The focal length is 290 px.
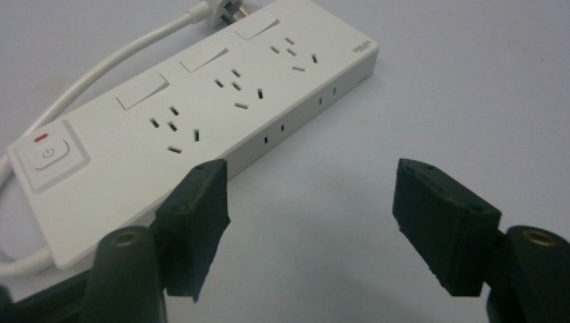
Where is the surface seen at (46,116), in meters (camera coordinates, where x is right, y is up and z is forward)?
(-0.148, 0.028, 0.180)

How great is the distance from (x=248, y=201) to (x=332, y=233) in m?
0.050

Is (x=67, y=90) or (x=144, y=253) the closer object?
(x=144, y=253)

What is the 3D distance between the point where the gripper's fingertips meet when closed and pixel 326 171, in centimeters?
6.3

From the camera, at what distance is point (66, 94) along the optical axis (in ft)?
0.598

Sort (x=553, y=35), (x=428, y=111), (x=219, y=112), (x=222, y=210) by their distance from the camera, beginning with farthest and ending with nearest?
(x=553, y=35) > (x=428, y=111) > (x=219, y=112) > (x=222, y=210)

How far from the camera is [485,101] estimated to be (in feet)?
0.647

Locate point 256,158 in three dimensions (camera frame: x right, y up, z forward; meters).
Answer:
(-0.017, 0.002, 0.176)

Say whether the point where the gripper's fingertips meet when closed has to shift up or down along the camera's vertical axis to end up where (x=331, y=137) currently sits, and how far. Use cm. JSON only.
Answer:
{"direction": "up", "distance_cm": 2.1}

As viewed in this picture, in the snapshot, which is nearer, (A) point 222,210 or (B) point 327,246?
(A) point 222,210

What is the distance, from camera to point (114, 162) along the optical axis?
0.151m

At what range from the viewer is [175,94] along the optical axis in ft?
0.567

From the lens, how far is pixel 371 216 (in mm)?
159

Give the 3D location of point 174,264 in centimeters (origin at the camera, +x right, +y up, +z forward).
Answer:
(-2.7, -2.5, 7.1)

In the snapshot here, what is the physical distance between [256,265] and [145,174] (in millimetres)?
72

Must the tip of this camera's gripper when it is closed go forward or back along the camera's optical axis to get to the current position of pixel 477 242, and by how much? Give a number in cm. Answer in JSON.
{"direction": "back", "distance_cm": 4.3}

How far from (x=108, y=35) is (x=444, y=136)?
27.0cm

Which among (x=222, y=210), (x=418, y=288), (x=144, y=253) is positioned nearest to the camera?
(x=144, y=253)

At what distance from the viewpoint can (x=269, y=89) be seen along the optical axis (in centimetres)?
17.3

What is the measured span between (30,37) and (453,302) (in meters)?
0.355

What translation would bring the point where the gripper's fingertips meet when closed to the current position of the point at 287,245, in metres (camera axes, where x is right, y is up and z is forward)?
(-0.008, -0.037, 0.040)

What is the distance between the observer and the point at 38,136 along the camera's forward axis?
0.521 ft

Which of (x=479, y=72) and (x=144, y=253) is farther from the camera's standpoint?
(x=479, y=72)

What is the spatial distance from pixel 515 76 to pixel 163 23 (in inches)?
10.97

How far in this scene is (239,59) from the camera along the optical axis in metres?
0.186

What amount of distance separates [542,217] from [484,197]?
2.9cm

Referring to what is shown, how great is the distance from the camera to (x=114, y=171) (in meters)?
0.148
